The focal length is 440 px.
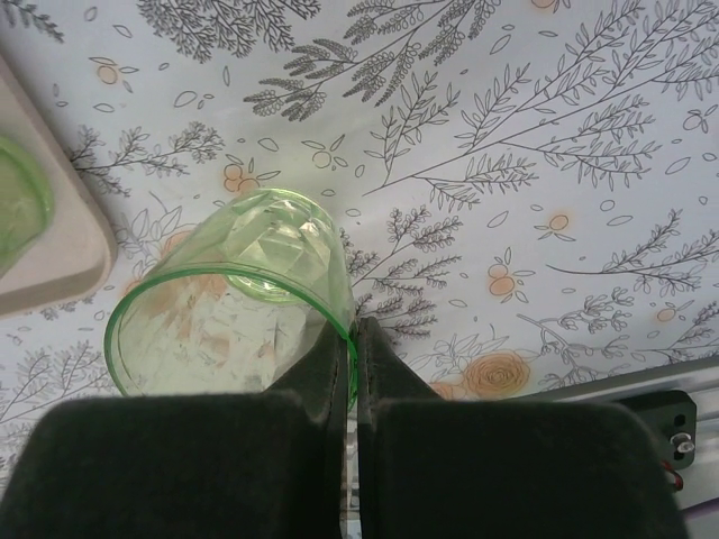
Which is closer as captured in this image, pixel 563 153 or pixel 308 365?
pixel 308 365

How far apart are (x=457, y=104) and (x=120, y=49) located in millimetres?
139

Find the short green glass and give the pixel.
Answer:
(242,292)

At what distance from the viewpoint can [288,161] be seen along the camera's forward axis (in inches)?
7.82

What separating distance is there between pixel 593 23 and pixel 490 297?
0.427 feet

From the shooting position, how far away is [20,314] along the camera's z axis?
0.240 meters

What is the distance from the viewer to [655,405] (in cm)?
26.7

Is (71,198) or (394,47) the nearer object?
(394,47)

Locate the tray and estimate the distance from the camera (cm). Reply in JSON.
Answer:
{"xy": [57, 241], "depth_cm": 21.9}

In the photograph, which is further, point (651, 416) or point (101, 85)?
point (651, 416)

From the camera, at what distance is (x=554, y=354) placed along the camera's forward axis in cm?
25.5

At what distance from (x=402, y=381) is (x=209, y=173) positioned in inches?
6.04

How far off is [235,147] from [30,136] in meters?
0.089

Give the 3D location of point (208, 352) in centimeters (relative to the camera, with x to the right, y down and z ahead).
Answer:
(-5.5, 3.0, 15.9)

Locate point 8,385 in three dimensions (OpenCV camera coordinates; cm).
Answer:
(-22.6, 7.5, 28.0)

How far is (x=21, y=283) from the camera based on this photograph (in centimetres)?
23.4

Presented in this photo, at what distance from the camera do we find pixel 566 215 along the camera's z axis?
20.9cm

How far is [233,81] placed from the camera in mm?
181

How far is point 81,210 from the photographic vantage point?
0.688 feet
